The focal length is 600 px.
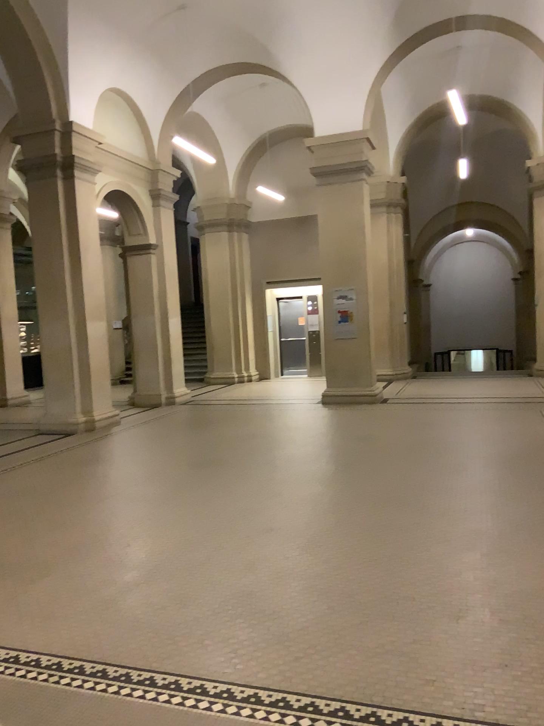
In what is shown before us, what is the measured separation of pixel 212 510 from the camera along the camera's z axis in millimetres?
4902

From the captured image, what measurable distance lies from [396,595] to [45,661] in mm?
1827

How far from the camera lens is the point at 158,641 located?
2973 millimetres

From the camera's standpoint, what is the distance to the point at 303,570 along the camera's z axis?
3.72 meters

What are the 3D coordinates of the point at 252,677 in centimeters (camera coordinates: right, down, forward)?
(-8, 141, 262)

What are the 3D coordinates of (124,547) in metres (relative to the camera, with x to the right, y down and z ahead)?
(-1.03, 1.35, 4.22)

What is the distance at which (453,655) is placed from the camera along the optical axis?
2.72 meters

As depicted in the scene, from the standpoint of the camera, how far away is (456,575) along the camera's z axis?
11.5 feet

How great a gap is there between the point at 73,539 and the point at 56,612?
1.13m

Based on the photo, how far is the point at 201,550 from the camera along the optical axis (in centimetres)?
411

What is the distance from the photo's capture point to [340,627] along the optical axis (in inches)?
119

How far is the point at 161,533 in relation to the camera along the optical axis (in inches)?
175

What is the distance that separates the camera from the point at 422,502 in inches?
190

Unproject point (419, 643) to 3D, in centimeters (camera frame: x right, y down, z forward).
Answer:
(70, 136, 283)
